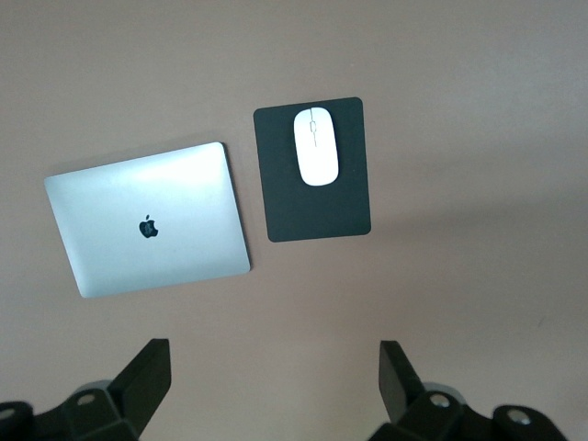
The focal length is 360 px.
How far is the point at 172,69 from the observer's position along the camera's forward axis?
20.91 inches

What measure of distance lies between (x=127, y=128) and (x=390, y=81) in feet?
1.339

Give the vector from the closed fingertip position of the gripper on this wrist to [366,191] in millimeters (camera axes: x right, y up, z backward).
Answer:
(117, 113, -387)

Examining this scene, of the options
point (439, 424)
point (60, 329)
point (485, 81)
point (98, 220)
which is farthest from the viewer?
point (60, 329)

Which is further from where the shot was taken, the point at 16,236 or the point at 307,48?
the point at 16,236

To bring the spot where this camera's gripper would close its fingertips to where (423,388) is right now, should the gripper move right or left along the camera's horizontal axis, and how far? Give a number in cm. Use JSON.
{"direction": "right", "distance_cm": 5.2}

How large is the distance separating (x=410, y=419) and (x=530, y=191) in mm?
555

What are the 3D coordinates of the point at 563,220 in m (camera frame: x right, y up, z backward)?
(0.409, 0.007, -0.540)

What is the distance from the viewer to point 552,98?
0.506 metres

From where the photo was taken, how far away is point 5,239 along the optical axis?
0.608 meters

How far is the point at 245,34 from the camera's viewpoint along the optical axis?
0.514 m

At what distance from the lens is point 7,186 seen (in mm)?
587

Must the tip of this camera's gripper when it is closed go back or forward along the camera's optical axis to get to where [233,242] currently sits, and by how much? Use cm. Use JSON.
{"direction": "forward", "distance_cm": 40.9}

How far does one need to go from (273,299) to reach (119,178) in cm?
31.6

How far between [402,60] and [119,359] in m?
0.689

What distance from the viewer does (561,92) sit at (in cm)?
50.3

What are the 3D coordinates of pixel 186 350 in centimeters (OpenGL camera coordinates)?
(-19.5, -22.4, -62.9)

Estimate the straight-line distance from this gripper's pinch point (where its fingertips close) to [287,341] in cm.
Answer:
47.0

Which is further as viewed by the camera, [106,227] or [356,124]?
[106,227]

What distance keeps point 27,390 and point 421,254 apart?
76.4cm

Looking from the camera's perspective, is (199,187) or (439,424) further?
(199,187)

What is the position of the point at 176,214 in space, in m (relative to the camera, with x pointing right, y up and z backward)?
(-0.193, 0.016, -0.571)

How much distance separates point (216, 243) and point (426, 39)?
0.437m

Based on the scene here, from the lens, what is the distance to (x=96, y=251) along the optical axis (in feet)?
1.962

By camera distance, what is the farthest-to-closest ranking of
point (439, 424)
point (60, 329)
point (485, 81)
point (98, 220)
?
point (60, 329), point (98, 220), point (485, 81), point (439, 424)

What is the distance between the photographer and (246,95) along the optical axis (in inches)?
20.94

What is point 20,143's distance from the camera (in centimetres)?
57.1
